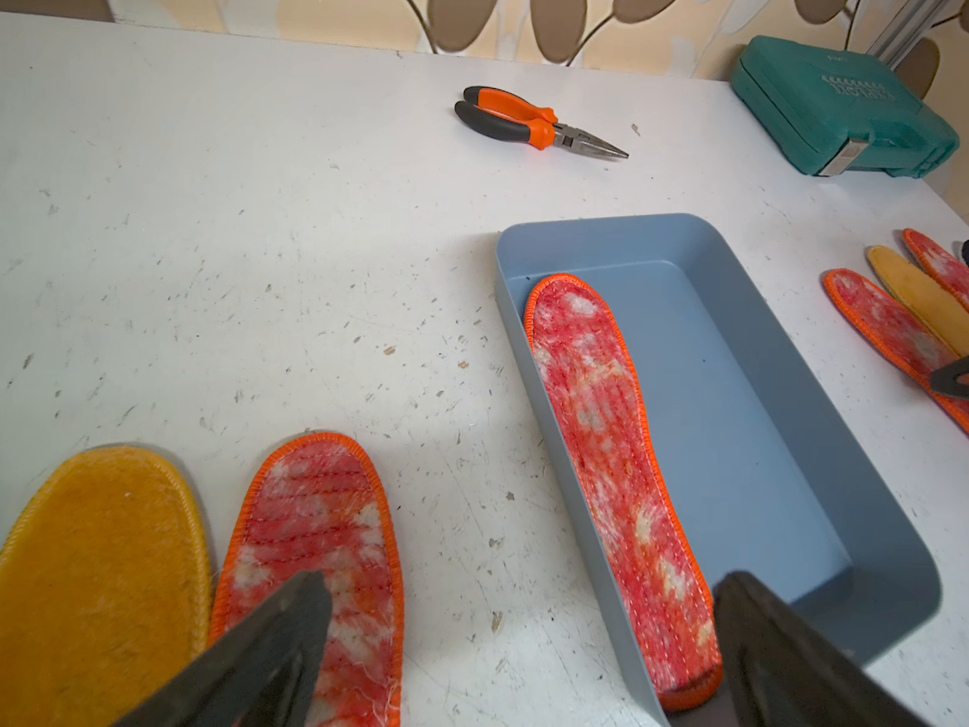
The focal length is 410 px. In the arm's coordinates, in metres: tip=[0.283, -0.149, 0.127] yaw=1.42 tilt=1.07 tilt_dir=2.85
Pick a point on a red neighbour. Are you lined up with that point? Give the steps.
Red neighbour: pixel (315, 535)
Going straight down, the gripper lands at: (464, 618)
Offset right in the image ≈ -0.072 m
Offset up in the image ≈ 0.029 m
Image right, in the arm's axes = (cos(yaw), sin(yaw)) = (cos(1.42), sin(1.42)) = (0.150, 0.989)
Image up, in the arm's axes = (-sin(yaw), cos(yaw)) = (-0.989, 0.150)
Move = offset right × image right + offset up × image up = -0.072 × (0.150, 0.989) + 0.029 × (-0.989, 0.150) = (-0.039, -0.067) m
New position = tip + move = (0.283, -0.149) + (-0.039, -0.067) = (0.244, -0.216) m
Length of the move = √((-0.039)² + (-0.067)²) = 0.078 m
Lined up (within 0.02 m)? 0.078 ≥ 0.02, so no
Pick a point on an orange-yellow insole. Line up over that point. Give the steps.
Orange-yellow insole: pixel (83, 579)
Going straight down, the gripper lands at: (464, 618)
Offset right in the image ≈ -0.154 m
Offset up in the image ≈ 0.011 m
Image right, in the arm's axes = (cos(yaw), sin(yaw)) = (cos(1.42), sin(1.42)) = (0.150, 0.989)
Image up, in the arm's axes = (-sin(yaw), cos(yaw)) = (-0.989, 0.150)
Move = offset right × image right + offset up × image up = -0.154 × (0.150, 0.989) + 0.011 × (-0.989, 0.150) = (-0.034, -0.151) m
New position = tip + move = (0.283, -0.149) + (-0.034, -0.151) = (0.249, -0.300) m
Length of the move = √((-0.034)² + (-0.151)²) = 0.155 m
Already lined up (within 0.02 m)? 0.155 ≥ 0.02, so no
